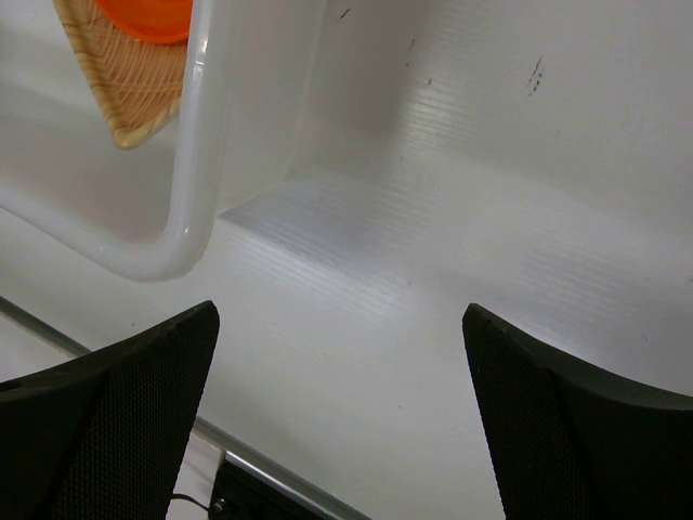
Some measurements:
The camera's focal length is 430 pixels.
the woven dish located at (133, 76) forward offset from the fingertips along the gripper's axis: 19 cm
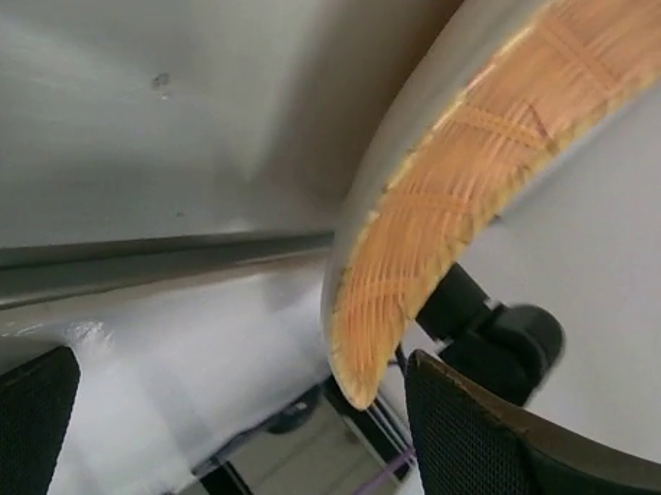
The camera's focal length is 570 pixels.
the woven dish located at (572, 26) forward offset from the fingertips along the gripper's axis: 13 cm
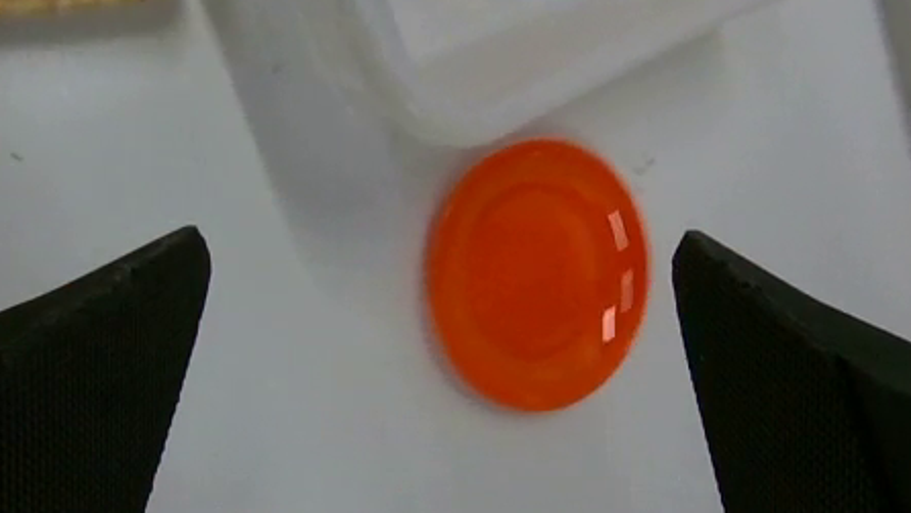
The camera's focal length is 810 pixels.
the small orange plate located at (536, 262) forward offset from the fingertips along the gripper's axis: 16 cm
